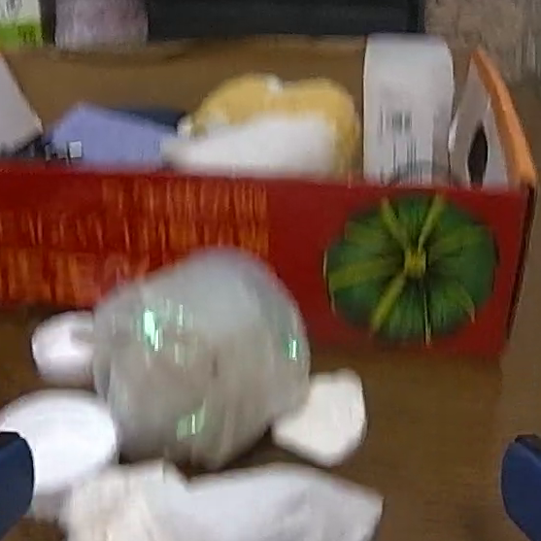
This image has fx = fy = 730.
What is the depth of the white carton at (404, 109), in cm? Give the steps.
Physical span: about 4.4 cm
Edge pixels: (362, 109), (453, 109)
Span in the image = 453 - 362 = 91 px
Depth = focal length * physical span / span in the image = 730 * 4.4 / 91 = 35.3 cm
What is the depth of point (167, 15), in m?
0.693
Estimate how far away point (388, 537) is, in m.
0.195
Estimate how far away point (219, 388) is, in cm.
19.4
